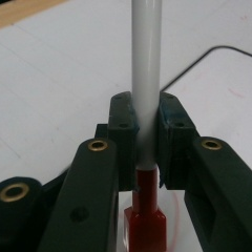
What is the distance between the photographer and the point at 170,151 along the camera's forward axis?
81 mm

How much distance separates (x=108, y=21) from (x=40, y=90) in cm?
12.3

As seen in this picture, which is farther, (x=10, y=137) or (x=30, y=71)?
(x=30, y=71)

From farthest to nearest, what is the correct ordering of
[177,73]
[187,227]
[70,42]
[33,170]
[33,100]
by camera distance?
[70,42] > [177,73] > [33,100] > [33,170] > [187,227]

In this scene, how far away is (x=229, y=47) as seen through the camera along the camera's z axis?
0.213 meters

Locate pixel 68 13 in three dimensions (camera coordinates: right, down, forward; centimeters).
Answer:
(-6.6, -13.1, 26.4)

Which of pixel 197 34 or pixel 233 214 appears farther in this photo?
pixel 197 34

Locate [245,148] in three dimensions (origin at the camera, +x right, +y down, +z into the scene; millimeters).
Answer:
(75, 14, 141)

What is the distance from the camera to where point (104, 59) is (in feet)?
0.677

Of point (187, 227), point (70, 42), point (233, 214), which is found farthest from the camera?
point (70, 42)

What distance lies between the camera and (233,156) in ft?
0.225

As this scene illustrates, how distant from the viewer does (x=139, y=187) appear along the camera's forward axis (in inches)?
3.76

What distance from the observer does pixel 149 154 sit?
9.6 cm

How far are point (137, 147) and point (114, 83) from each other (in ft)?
0.329

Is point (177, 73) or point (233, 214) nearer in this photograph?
point (233, 214)

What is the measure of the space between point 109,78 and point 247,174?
14.7cm

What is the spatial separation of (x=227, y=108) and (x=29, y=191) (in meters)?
0.145

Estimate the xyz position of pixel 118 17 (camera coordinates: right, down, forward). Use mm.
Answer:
(-9, -123, 257)

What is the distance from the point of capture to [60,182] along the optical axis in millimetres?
74

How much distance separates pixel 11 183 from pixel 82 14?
24.6 cm

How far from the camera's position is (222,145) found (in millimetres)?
75

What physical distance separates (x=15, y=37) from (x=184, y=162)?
0.737 ft

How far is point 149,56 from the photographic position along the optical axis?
0.089 m
